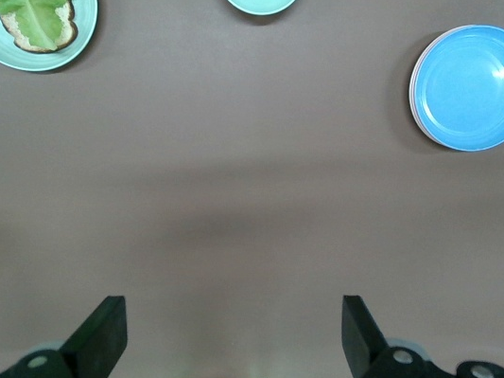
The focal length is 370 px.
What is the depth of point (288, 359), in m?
0.700
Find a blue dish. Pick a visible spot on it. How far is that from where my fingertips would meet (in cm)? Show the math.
Where the fingertips would meet: pixel (235, 304), depth ≈ 16.4 cm
Blue dish: pixel (475, 88), depth ≈ 60.6 cm
Forward = object depth - fingertip depth = 60.6 - 16.4 = 44.2 cm
Right of the fingertips ≈ 37.2 cm
Down from the fingertips ≈ -19.0 cm
Straight-line distance = sqrt(forward^2 + right^2 + down^2) = sqrt(44.2^2 + 37.2^2 + (-19.0)^2) = 60.8 cm
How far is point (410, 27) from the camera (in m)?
0.588
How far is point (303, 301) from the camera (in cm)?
67.6
